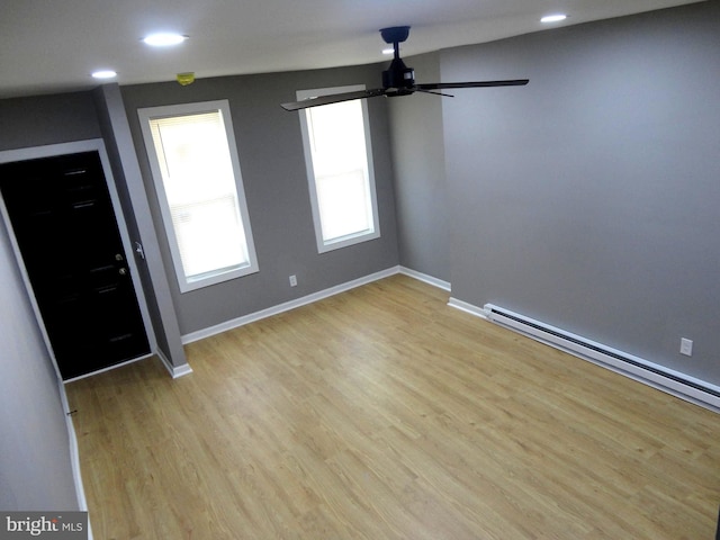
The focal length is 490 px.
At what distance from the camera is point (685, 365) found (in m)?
3.25

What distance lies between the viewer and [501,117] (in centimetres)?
402

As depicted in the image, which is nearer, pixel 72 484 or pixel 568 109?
pixel 72 484

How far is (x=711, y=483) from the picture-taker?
262 centimetres

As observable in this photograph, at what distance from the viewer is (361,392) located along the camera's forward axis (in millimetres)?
3787

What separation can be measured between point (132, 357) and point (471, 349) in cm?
321

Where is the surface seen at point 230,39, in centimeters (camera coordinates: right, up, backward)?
(-56, 99, -209)

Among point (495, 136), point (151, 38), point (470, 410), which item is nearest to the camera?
point (151, 38)

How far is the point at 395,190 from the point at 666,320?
3.27 metres

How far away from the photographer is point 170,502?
9.55 ft

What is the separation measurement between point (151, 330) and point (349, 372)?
2.08m

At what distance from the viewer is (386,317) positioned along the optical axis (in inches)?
197

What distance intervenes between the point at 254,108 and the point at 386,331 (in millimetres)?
2541

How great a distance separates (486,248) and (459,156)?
2.89 ft

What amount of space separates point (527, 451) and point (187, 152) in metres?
3.83

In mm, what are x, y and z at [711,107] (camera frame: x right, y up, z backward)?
(2005, 927, -2779)

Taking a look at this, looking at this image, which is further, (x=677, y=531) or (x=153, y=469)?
(x=153, y=469)

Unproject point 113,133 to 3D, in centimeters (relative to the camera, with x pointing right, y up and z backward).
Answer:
(-189, 105, -373)

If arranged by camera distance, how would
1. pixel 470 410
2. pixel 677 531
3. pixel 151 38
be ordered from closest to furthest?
1. pixel 151 38
2. pixel 677 531
3. pixel 470 410

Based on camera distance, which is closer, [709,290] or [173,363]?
[709,290]

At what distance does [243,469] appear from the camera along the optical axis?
310cm

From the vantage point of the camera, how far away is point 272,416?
3613 millimetres

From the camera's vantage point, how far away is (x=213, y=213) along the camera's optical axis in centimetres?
485
